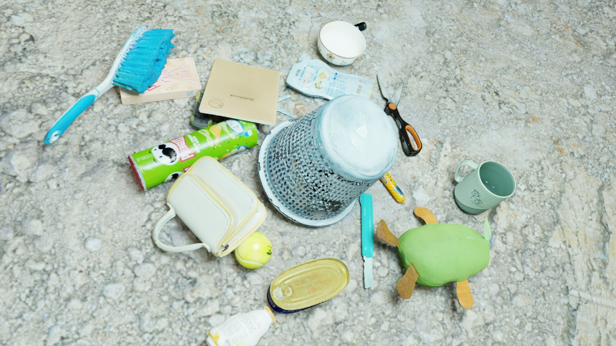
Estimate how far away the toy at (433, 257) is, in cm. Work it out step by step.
Edges: (376, 234), (491, 234)
Physical size ≈ 21.9 cm
Size in the image = 491 − 376 = 115 px
Focal length ≈ 440 px
Depth = focal length × physical size ÷ size in the image = 440 × 21.9 ÷ 115 = 83.8 cm
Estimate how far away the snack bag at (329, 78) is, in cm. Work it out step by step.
Edges: (292, 67), (370, 98)
Physical size ≈ 18.9 cm
Size in the image = √((370 − 292)² + (98 − 67)²) = 84 px
Depth = focal length × physical size ÷ size in the image = 440 × 18.9 ÷ 84 = 99.0 cm
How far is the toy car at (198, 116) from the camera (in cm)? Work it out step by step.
Edges: (198, 91), (208, 126)
Physical size ≈ 7.4 cm
Size in the image = √((208 − 198)² + (126 − 91)²) = 36 px
Depth = focal length × physical size ÷ size in the image = 440 × 7.4 ÷ 36 = 90.4 cm
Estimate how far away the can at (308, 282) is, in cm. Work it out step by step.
Edges: (267, 299), (348, 269)
Physical size ≈ 15.1 cm
Size in the image = √((348 − 267)² + (299 − 269)²) = 86 px
Depth = focal length × physical size ÷ size in the image = 440 × 15.1 ÷ 86 = 77.3 cm
